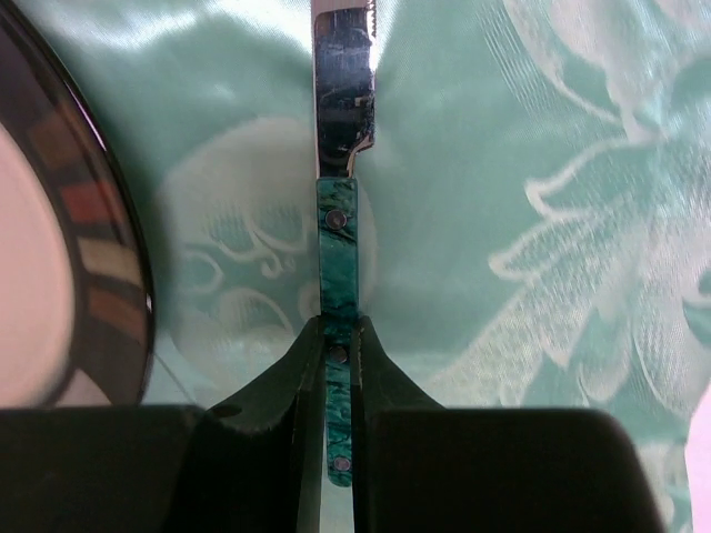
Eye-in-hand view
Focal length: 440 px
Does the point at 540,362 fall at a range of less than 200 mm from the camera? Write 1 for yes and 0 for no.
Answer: 1
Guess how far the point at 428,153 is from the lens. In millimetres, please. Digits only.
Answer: 132
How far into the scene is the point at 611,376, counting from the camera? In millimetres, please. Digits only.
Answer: 157
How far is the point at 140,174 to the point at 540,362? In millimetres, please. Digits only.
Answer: 150
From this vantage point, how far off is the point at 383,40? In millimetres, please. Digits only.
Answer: 121
